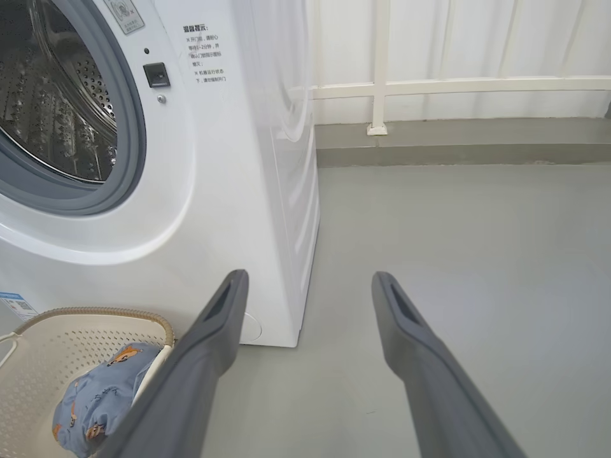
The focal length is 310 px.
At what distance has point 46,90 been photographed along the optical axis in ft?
1.66

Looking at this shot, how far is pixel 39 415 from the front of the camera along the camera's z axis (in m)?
0.48

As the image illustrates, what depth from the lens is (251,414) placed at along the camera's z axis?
472 mm

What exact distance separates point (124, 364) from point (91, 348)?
0.16 m

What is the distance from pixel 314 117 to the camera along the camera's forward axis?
3.910 ft

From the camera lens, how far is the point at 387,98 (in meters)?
1.15

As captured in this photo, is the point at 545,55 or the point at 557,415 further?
the point at 545,55

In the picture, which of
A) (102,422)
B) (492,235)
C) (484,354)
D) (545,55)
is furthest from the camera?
(545,55)

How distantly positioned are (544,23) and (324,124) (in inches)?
28.53

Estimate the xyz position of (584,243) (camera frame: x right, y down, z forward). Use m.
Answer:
(0.614, 0.032, 0.695)

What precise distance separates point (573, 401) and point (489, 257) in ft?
1.01

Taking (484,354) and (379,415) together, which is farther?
(484,354)

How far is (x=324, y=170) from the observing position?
3.547ft

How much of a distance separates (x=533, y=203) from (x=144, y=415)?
996 millimetres

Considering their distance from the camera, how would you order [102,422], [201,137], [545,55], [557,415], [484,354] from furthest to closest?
[545,55]
[484,354]
[557,415]
[102,422]
[201,137]

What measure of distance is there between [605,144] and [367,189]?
719 millimetres

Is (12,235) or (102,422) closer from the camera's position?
(102,422)

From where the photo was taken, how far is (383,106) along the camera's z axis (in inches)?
42.24

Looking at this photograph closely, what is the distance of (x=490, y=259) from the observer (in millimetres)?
687

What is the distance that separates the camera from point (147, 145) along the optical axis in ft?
1.14

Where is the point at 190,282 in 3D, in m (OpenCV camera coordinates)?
(-0.166, 0.078, 0.456)

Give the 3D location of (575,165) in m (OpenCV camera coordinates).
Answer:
(0.827, -0.196, 0.965)

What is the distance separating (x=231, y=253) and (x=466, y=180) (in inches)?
32.14
